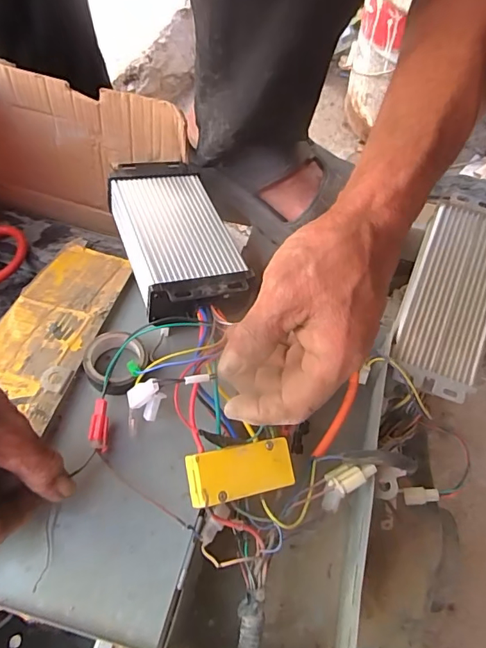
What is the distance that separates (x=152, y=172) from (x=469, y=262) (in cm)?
32.3

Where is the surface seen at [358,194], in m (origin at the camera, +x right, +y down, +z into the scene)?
(0.062, -0.070, 0.250)

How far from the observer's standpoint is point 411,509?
517 mm

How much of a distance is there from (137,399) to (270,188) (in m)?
0.264

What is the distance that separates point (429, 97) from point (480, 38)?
1.50 inches

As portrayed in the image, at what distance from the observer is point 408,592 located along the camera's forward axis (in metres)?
0.489

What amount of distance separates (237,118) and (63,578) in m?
0.353

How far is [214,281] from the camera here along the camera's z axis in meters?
0.369

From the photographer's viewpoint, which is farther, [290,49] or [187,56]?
[187,56]

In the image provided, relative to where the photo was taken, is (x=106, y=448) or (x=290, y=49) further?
(x=106, y=448)

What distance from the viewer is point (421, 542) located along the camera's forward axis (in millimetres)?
501

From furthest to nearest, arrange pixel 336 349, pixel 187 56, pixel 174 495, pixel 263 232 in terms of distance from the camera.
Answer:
1. pixel 187 56
2. pixel 263 232
3. pixel 174 495
4. pixel 336 349

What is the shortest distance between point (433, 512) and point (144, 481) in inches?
14.27

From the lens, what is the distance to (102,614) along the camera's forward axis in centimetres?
29.3

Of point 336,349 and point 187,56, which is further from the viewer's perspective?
point 187,56

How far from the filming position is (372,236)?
0.242 metres

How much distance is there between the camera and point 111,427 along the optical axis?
350 mm

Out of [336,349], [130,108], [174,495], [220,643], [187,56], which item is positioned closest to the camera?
[336,349]

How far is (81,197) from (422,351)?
407 mm

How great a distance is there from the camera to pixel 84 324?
1.379ft

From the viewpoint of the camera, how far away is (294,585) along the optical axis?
0.395m

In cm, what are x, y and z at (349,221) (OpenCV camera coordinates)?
(5.6, -5.4, 24.4)

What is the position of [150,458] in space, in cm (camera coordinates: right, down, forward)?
(-6.9, 10.2, 34.6)
